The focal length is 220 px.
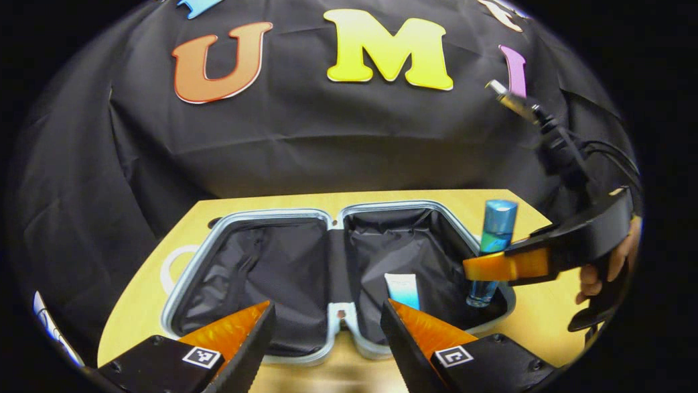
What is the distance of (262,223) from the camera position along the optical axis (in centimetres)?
35.8

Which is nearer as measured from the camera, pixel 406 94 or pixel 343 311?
pixel 343 311

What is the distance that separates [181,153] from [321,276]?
54.3 cm

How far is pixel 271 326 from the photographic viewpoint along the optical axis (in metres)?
0.107

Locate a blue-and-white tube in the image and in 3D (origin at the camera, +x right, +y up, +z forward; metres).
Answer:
(402,288), at (0.082, -0.152, 0.279)

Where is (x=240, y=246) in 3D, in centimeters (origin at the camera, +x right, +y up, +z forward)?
(-18.4, -9.3, 31.6)

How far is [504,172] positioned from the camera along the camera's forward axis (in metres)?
0.606

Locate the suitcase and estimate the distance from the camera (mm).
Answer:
(281, 214), 368 mm

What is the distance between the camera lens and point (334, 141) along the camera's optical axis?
1.688 ft

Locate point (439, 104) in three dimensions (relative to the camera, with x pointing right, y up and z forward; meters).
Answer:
(0.246, 0.287, 0.489)

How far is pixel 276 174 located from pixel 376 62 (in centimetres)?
42.2

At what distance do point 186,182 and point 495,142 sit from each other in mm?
976

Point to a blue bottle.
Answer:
(498,230)

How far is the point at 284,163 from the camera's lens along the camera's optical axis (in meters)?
0.523

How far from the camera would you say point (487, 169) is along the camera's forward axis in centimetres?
59.9

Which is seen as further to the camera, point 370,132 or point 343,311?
point 370,132

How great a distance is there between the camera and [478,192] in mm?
611

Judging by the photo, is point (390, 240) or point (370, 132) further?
point (370, 132)

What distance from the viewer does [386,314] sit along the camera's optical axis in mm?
122

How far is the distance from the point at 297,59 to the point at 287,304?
1.857 ft
